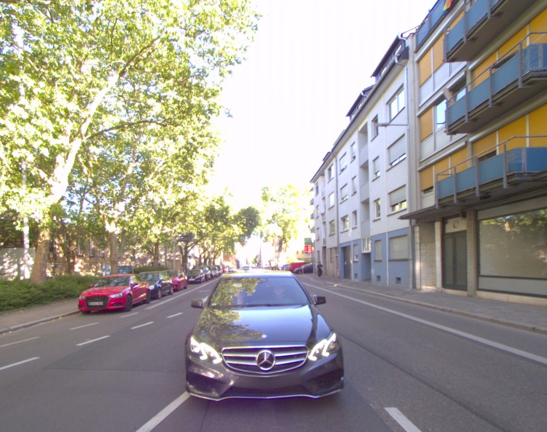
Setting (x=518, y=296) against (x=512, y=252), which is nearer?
(x=518, y=296)

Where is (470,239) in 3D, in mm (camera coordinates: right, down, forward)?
(7605, 1045, 13824)

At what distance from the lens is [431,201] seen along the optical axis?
56.2ft

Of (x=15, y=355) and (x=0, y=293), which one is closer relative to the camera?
(x=15, y=355)

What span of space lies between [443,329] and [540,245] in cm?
790

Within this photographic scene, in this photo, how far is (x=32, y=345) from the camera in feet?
23.0

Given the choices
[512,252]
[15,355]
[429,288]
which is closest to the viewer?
[15,355]

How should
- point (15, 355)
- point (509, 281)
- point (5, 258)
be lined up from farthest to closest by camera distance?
point (5, 258) → point (509, 281) → point (15, 355)

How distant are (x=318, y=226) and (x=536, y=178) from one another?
33.2 m

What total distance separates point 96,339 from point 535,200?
13294mm

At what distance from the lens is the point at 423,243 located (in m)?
17.6

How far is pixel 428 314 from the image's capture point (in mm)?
11041

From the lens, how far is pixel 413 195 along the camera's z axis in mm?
18523

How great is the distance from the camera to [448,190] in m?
13.1

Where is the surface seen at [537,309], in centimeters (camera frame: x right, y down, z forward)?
(785, 290, 1046)

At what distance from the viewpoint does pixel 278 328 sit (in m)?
3.98

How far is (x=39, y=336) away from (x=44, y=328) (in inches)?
63.6

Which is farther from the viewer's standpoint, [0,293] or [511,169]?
[0,293]

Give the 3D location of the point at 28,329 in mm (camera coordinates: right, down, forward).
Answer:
(-7349, 3373, 8951)

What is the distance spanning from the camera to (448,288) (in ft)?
49.4

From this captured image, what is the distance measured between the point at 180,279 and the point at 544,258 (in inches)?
738

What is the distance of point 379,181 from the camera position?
23.3 meters

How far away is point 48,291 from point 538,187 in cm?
1796
